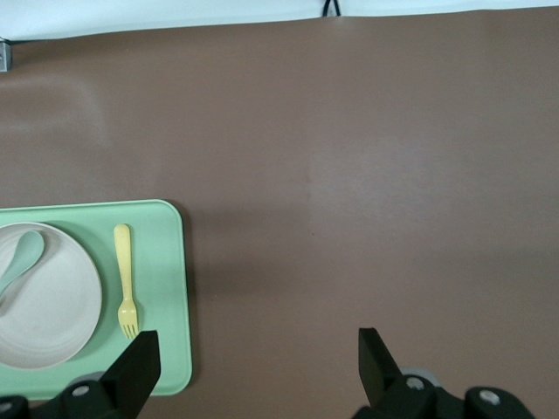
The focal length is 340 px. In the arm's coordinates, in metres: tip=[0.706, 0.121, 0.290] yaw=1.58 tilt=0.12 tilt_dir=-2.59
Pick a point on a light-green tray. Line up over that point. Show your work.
Light-green tray: pixel (154, 220)
Going straight down, the gripper lands at: (285, 252)
Offset right in the image ≈ -0.177 m
Offset up in the image ≈ 0.046 m
Image right, in the arm's axes = (cos(yaw), sin(yaw)) = (cos(1.58), sin(1.58)) = (-0.009, 1.000)
Image up, in the arm's axes = (-sin(yaw), cos(yaw)) = (-1.000, -0.009)
Move = offset right × image right + offset up × image up = -0.177 × (-0.009, 1.000) + 0.046 × (-1.000, -0.009) = (-0.044, -0.177) m
Goal = tip + move = (0.706, 0.121) + (-0.044, -0.177) = (0.662, -0.056) m
Distance to move = √((-0.044)² + (-0.177)²) = 0.182 m
Lined up before the move (within 0.02 m)? 0.182 ≥ 0.02, so no
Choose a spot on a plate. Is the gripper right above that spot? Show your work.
Plate: pixel (51, 305)
Going straight down, the gripper lands at: (285, 252)
Offset right in the image ≈ -0.326 m
Offset up in the image ≈ -0.071 m
Image right, in the arm's axes = (cos(yaw), sin(yaw)) = (cos(1.58), sin(1.58)) = (-0.009, 1.000)
Image up, in the arm's axes = (-sin(yaw), cos(yaw)) = (-1.000, -0.009)
Move = offset right × image right + offset up × image up = -0.326 × (-0.009, 1.000) + (-0.071) × (-1.000, -0.009) = (0.074, -0.325) m
Goal = tip + move = (0.706, 0.121) + (0.074, -0.325) = (0.780, -0.204) m
Distance to move = √(0.074² + (-0.325)²) = 0.333 m
Lined up (within 0.02 m)? 0.333 ≥ 0.02, so no
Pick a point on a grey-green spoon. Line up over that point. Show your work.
Grey-green spoon: pixel (30, 248)
Going straight down, the gripper lands at: (285, 252)
Offset right in the image ≈ -0.340 m
Offset up in the image ≈ 0.011 m
Image right, in the arm's axes = (cos(yaw), sin(yaw)) = (cos(1.58), sin(1.58)) = (-0.009, 1.000)
Image up, in the arm's axes = (-sin(yaw), cos(yaw)) = (-1.000, -0.009)
Move = offset right × image right + offset up × image up = -0.340 × (-0.009, 1.000) + 0.011 × (-1.000, -0.009) = (-0.008, -0.340) m
Goal = tip + move = (0.706, 0.121) + (-0.008, -0.340) = (0.698, -0.219) m
Distance to move = √((-0.008)² + (-0.340)²) = 0.340 m
Lined up before the move (within 0.02 m)? 0.340 ≥ 0.02, so no
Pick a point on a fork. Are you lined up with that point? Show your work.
Fork: pixel (127, 310)
Going straight down, the gripper lands at: (285, 252)
Offset right in the image ≈ -0.216 m
Offset up in the image ≈ -0.076 m
Image right, in the arm's axes = (cos(yaw), sin(yaw)) = (cos(1.58), sin(1.58)) = (-0.009, 1.000)
Image up, in the arm's axes = (-sin(yaw), cos(yaw)) = (-1.000, -0.009)
Move = offset right × image right + offset up × image up = -0.216 × (-0.009, 1.000) + (-0.076) × (-1.000, -0.009) = (0.078, -0.215) m
Goal = tip + move = (0.706, 0.121) + (0.078, -0.215) = (0.784, -0.094) m
Distance to move = √(0.078² + (-0.215)²) = 0.229 m
Lined up (within 0.02 m)? 0.229 ≥ 0.02, so no
